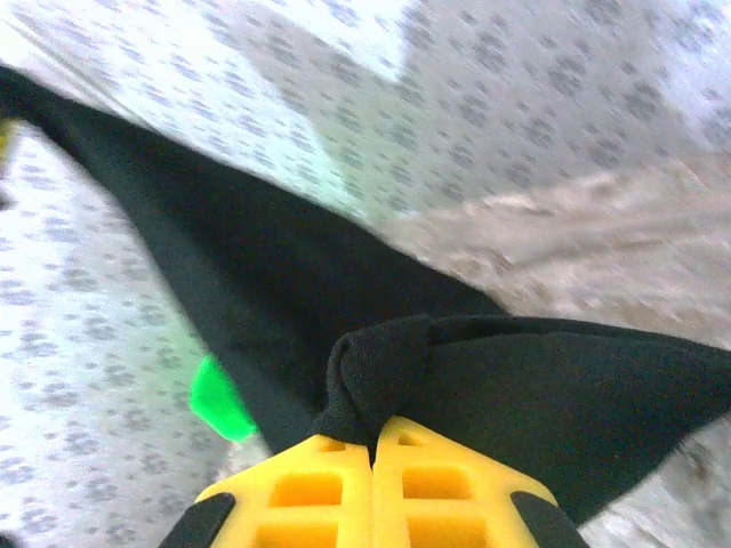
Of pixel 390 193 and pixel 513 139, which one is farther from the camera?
pixel 390 193

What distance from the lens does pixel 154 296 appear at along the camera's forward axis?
813mm

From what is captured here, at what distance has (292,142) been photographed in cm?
74.1

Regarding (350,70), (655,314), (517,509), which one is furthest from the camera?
(350,70)

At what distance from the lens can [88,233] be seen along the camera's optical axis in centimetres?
74.4

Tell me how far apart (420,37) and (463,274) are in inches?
12.75

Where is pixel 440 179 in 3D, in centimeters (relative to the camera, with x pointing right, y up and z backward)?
(11.6, 15.0, -70.7)

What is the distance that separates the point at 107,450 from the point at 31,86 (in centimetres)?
65.2

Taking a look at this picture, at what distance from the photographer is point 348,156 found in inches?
28.77

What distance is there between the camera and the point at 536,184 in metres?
0.646

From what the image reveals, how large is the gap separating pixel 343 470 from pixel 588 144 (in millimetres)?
591

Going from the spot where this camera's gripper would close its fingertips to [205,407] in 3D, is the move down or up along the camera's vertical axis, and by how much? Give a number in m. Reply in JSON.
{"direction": "down", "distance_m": 0.201}

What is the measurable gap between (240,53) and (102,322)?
0.495 metres

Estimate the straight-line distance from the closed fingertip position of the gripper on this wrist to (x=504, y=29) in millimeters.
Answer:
488

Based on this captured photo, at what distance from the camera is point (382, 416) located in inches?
3.51

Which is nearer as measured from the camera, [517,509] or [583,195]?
[517,509]

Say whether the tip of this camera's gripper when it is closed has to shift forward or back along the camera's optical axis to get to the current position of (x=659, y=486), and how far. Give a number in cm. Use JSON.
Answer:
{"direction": "forward", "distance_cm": 28.9}

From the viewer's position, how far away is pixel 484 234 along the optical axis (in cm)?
67.3

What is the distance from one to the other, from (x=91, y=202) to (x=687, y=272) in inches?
33.82

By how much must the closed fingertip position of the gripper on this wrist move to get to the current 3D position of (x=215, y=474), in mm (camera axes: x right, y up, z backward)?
(-294, -350, -761)

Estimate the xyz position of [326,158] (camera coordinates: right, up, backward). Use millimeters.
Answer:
(-69, 196, -750)

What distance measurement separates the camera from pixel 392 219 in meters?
0.852

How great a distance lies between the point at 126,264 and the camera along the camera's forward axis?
2.567 ft

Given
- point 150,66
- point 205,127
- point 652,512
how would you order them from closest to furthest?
point 652,512 → point 150,66 → point 205,127

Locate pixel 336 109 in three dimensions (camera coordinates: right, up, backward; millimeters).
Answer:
(-44, 238, -641)

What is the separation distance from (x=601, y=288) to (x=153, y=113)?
77.3cm

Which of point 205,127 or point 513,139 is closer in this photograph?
point 513,139
